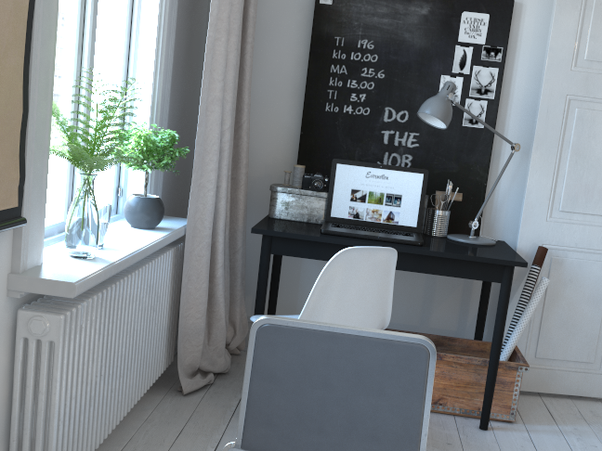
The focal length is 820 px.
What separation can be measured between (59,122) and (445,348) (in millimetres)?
2234

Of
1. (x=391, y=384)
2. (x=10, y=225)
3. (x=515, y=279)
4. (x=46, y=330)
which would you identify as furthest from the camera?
(x=515, y=279)

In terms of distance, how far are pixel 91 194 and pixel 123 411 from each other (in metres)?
0.88

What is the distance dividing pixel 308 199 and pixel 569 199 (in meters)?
1.26

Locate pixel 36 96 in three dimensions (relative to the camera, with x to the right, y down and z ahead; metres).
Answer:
(-0.69, -0.34, 2.18)

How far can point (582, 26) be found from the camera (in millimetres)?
3862

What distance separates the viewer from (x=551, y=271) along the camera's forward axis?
4.01m

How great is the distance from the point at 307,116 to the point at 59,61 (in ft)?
5.42

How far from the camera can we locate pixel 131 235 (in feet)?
9.84

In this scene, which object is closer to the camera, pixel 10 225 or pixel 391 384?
pixel 391 384

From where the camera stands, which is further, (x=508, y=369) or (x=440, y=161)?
(x=440, y=161)

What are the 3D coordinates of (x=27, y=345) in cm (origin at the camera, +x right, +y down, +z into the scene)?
(-75, 33, 227)

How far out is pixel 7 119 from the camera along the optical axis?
198cm

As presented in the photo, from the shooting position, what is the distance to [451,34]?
4.01 meters

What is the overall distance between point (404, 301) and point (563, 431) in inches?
40.3

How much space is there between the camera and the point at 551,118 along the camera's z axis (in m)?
3.90

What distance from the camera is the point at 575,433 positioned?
361cm

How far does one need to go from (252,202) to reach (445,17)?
1324 millimetres

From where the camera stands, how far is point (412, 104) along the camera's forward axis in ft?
13.3

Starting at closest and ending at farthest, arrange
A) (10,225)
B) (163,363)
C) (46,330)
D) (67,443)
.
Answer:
(10,225), (46,330), (67,443), (163,363)

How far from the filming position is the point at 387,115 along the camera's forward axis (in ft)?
13.4

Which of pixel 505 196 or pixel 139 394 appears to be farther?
pixel 505 196

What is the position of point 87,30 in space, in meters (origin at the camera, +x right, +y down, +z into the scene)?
(-0.71, -0.65, 2.78)
